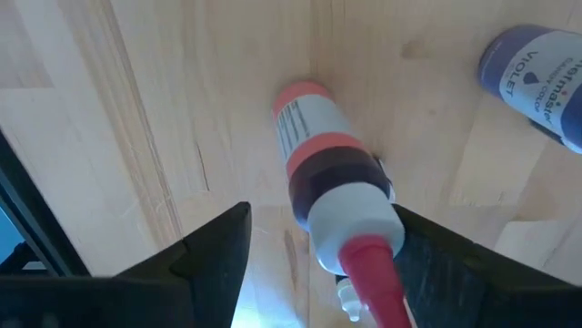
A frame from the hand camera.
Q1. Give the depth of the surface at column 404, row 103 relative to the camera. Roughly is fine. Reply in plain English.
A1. The surface at column 404, row 103 sits 0.16 meters from the camera.

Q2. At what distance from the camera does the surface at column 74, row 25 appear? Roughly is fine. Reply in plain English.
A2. The surface at column 74, row 25 has a depth from the camera of 0.14 meters.

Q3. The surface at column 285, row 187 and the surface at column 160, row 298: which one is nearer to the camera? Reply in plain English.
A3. Looking at the surface at column 285, row 187 and the surface at column 160, row 298, the camera sits closer to the surface at column 160, row 298.

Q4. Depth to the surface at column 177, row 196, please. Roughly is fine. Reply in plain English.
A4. The surface at column 177, row 196 is at a depth of 0.20 meters.

